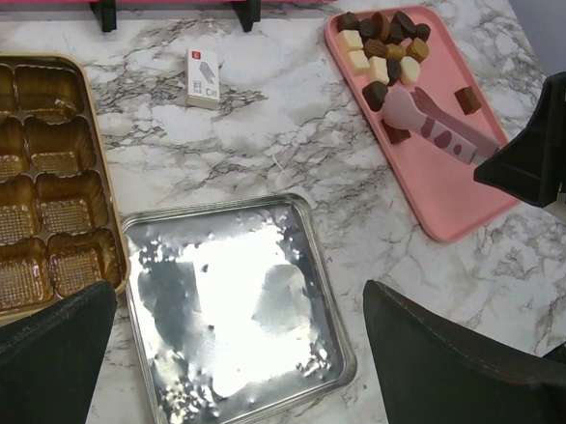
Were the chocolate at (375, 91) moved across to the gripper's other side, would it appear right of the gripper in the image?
no
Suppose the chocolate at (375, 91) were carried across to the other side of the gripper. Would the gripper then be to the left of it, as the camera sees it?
no
